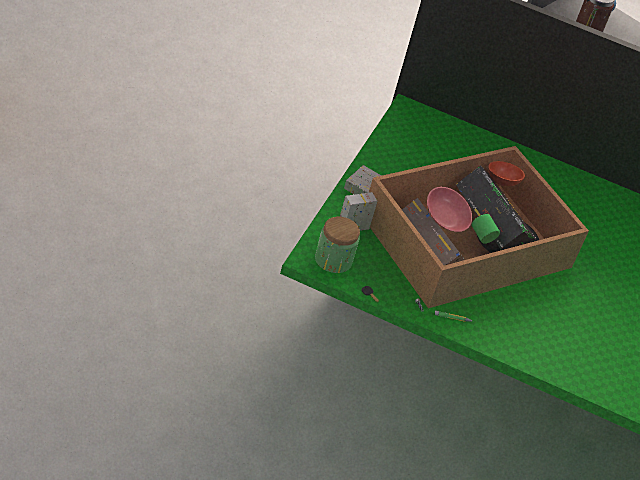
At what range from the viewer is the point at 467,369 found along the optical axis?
146.57 inches

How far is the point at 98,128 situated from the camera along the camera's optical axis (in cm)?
416.5

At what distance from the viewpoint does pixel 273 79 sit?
4.524m

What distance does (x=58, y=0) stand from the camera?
461.5 centimetres

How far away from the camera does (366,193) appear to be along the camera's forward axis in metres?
2.893

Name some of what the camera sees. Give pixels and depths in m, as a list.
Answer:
- box [359,209]: 2.880 m

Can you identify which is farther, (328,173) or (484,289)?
(328,173)

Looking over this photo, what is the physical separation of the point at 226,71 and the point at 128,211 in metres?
0.812

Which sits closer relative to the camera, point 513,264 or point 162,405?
point 513,264

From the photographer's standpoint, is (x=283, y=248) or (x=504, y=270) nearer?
(x=504, y=270)

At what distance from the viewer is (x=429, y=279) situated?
109.10 inches

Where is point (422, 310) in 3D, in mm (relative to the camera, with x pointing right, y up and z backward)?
(221, -152, -2781)

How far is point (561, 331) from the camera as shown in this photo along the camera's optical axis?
9.277ft

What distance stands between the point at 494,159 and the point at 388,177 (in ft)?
0.991

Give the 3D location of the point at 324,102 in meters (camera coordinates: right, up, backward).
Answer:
(0.016, 0.478, -4.486)

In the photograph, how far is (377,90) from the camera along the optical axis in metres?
4.593

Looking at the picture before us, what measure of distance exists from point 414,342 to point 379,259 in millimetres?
925

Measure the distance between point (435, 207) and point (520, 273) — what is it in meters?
0.240
